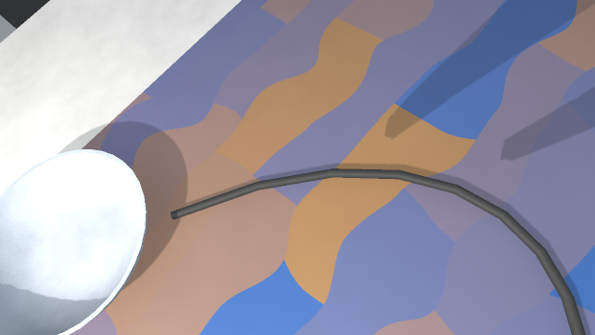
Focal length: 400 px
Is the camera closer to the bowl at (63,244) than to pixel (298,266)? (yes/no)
no

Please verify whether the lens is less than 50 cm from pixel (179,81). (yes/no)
yes

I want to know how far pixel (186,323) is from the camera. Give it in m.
approx. 0.258 m

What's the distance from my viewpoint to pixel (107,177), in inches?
approx. 11.9 in

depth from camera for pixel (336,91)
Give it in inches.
approx. 12.2 in

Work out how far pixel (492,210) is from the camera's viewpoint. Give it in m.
approx. 0.241 m

